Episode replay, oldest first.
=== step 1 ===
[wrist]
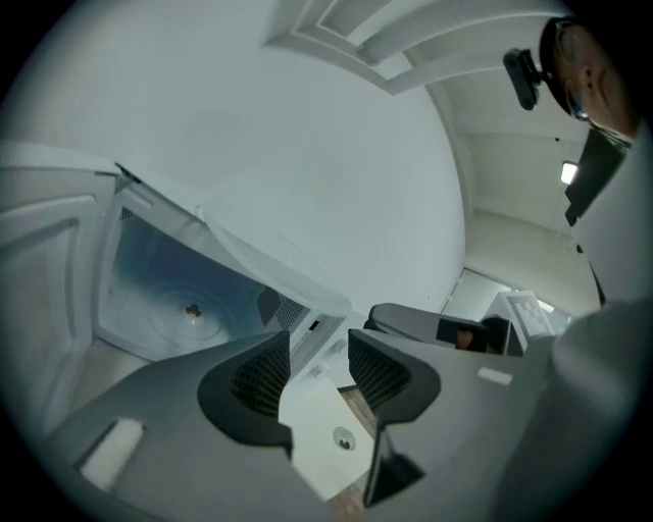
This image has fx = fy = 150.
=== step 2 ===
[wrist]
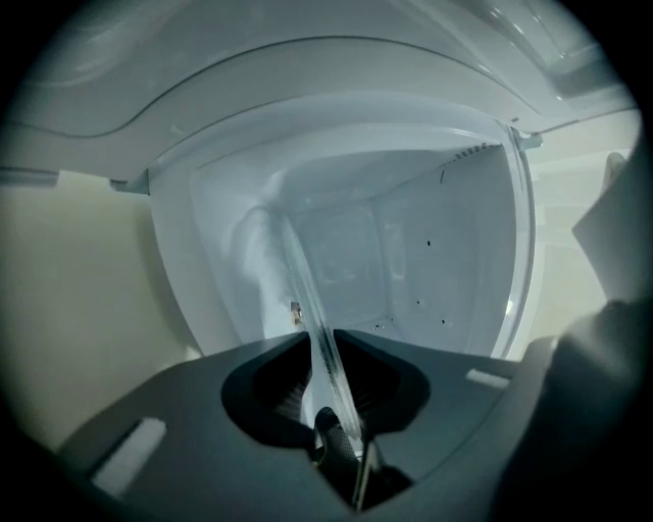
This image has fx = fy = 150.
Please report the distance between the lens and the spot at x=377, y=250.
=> About 10.6 inches.
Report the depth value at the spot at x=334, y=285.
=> About 10.4 inches.
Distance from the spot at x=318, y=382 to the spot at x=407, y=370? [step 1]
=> About 13.3 inches.
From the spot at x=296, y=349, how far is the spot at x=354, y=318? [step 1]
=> About 4.8 inches.
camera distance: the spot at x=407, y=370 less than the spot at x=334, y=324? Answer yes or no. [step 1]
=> Yes.
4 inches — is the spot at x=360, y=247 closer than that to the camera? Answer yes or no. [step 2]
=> No.
